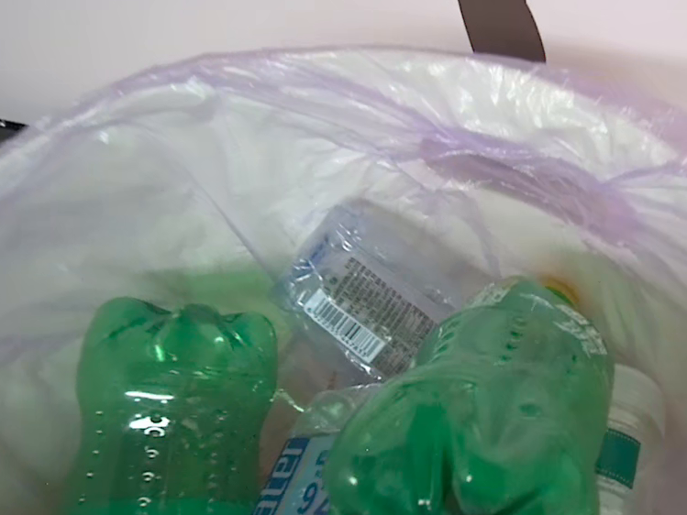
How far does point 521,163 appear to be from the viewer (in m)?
0.21

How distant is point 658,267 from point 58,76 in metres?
0.56

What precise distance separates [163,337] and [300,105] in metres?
0.09

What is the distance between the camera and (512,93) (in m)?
0.19

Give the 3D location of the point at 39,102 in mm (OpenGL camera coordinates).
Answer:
(-252, 125, -662)

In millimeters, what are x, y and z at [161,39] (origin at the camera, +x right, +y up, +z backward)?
(-126, 152, -542)

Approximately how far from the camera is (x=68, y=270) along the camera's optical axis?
0.766 ft

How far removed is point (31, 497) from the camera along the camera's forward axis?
24.3cm

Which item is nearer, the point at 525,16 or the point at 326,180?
the point at 326,180

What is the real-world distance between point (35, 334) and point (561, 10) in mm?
327

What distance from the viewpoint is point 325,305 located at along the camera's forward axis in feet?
0.86

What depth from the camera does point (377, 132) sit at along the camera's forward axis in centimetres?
22.6

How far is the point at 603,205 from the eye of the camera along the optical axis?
0.19 meters

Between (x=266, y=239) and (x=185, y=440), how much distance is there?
7.4 cm

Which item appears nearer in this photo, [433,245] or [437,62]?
[437,62]

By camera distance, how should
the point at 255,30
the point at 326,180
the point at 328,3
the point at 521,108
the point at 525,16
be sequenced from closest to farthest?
the point at 521,108 → the point at 326,180 → the point at 525,16 → the point at 328,3 → the point at 255,30

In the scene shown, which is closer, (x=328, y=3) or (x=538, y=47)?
(x=538, y=47)

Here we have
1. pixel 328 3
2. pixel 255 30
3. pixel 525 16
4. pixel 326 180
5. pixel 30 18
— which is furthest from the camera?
pixel 30 18

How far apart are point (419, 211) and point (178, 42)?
35.3cm

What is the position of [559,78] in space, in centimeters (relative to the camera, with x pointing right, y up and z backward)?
(6.6, 5.2, -18.3)

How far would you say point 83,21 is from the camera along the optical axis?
563mm

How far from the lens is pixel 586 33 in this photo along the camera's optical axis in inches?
15.28

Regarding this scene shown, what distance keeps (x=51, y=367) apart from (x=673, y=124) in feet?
0.71
